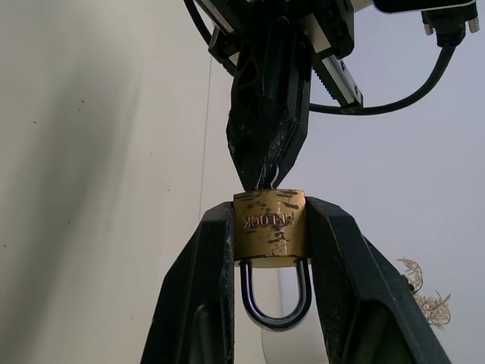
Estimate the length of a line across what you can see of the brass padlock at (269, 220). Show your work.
Physical size ≈ 2.4 cm
Endpoints: (269, 190), (271, 267)
Size in the image = √((271 - 269)² + (267 - 190)²) = 77 px
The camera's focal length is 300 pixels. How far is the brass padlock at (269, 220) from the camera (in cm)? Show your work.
Depth = focal length · physical size / size in the image = 300 · 2.4 / 77 = 9.4 cm
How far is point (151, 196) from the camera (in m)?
0.27
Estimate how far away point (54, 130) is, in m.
0.19
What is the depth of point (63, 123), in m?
0.20
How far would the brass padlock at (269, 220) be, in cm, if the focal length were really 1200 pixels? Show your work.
Depth = focal length · physical size / size in the image = 1200 · 2.4 / 77 = 37.4 cm
